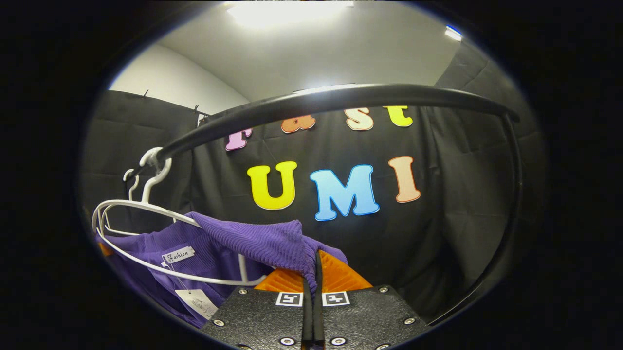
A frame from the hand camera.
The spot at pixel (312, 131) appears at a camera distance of 0.968 meters.
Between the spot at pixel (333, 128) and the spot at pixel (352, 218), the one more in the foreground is the spot at pixel (352, 218).
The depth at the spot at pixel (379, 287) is 0.063 meters.
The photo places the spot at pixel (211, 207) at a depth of 0.923 meters.
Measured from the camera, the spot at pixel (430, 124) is 0.785 meters away.
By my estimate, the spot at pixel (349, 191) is 0.845 meters from the camera.
